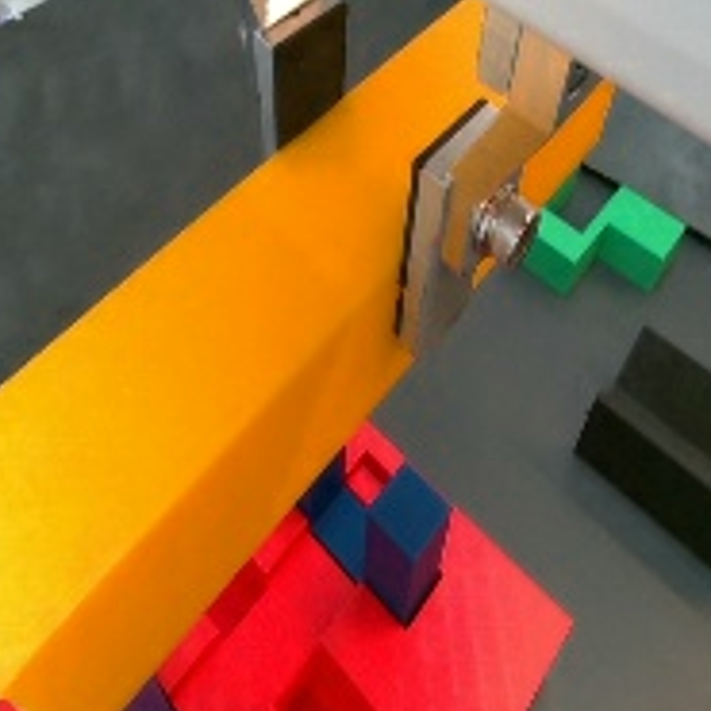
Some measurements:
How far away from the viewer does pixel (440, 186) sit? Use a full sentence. From the lens, pixel (440, 186) is about 11.8 centimetres away.
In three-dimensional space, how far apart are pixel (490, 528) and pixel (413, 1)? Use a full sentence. The distance from pixel (490, 528) to pixel (413, 1) is 42.7 centimetres.
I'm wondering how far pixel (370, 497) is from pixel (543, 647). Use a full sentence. Measured in 3D, the distance from pixel (543, 647) to pixel (370, 497) is 11.4 centimetres.
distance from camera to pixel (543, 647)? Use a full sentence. Pixel (543, 647) sits 31.4 centimetres from the camera.
